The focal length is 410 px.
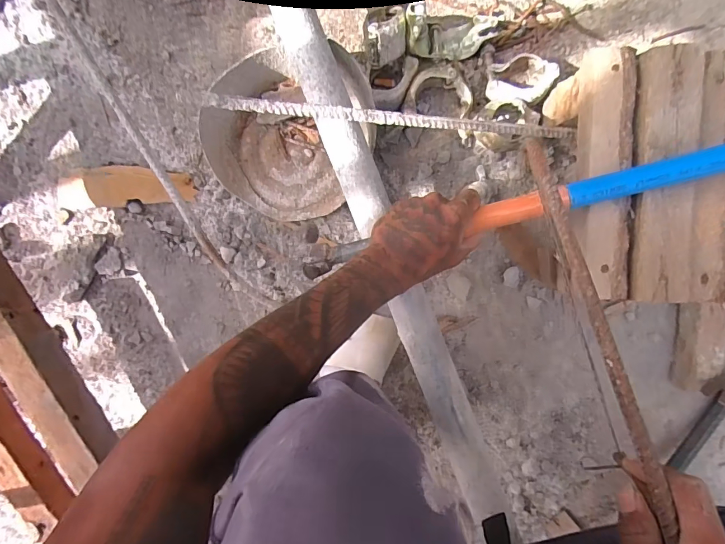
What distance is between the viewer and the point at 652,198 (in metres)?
0.40

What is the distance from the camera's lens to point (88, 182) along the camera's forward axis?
2.008 feet

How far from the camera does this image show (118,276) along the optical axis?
62.3 cm

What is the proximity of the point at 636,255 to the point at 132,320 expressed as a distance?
0.67 metres

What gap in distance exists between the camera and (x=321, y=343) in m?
0.33

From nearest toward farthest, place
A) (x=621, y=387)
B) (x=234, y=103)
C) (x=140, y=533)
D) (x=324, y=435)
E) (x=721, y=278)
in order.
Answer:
(x=324, y=435)
(x=140, y=533)
(x=621, y=387)
(x=234, y=103)
(x=721, y=278)

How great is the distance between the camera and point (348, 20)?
0.57 metres

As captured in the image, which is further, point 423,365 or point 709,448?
point 709,448

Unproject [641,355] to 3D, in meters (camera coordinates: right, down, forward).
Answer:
(0.408, 0.121, 0.601)

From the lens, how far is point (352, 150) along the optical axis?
45.6 centimetres

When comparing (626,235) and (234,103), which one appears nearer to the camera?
(234,103)

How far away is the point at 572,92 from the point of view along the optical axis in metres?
0.47

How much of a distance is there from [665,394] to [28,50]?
41.72 inches

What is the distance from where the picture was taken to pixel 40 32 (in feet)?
1.95

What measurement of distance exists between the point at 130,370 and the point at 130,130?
0.37 meters

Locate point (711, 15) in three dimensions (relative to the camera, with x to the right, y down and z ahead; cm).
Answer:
(45.7, -33.5, 53.9)

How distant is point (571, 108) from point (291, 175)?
0.36 m

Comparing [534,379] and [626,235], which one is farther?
[534,379]

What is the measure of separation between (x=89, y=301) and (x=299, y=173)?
379mm

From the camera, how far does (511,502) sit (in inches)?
24.40

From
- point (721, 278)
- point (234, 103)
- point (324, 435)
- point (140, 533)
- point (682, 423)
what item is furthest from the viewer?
point (682, 423)

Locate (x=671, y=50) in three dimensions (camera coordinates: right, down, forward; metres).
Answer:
(0.292, -0.210, 0.389)

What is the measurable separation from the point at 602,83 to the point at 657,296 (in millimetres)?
217
